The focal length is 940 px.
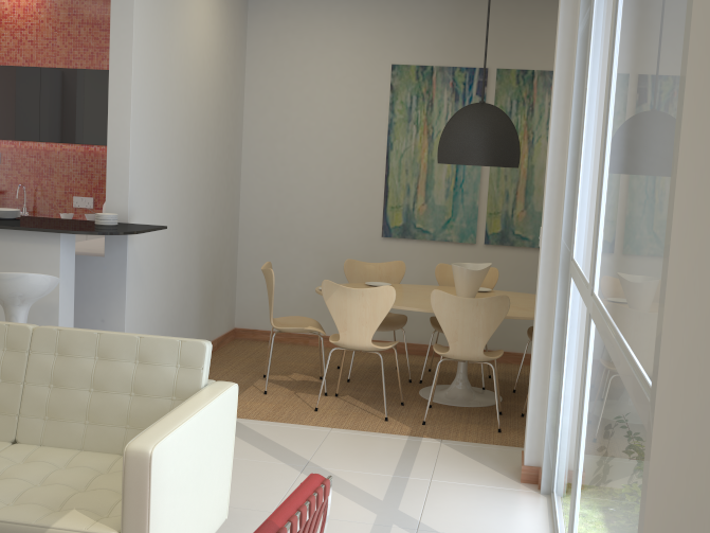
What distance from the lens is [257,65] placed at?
328 inches

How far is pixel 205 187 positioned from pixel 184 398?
152 inches

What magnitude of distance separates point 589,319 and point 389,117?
493 centimetres

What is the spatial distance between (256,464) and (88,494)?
5.99 feet

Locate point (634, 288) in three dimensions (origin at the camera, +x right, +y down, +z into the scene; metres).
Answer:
(0.71, 0.06, 2.38)

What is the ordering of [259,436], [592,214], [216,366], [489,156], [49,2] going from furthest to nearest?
[49,2] → [216,366] → [489,156] → [259,436] → [592,214]

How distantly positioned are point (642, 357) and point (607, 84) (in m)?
1.56

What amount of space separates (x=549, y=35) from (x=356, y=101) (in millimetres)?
1736

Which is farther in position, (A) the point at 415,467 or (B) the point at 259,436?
(B) the point at 259,436

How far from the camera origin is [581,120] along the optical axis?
4.74m

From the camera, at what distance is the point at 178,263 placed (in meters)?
7.03

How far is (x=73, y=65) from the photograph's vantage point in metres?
8.62

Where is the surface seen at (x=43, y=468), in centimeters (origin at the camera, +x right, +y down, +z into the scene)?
(-122, 79, 367)

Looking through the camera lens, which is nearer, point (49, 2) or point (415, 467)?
point (415, 467)

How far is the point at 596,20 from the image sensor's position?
14.5ft

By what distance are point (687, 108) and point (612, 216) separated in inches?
64.7

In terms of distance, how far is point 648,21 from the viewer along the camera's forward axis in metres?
2.50

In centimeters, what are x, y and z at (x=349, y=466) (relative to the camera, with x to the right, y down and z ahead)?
(-3, 112, 524)

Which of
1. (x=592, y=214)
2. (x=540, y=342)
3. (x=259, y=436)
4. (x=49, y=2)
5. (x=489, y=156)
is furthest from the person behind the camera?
(x=49, y=2)

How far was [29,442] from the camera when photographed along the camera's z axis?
3.93m

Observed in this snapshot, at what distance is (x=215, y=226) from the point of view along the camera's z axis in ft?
25.7

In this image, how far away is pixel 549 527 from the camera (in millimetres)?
4528

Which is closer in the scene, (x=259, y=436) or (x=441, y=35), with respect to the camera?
(x=259, y=436)
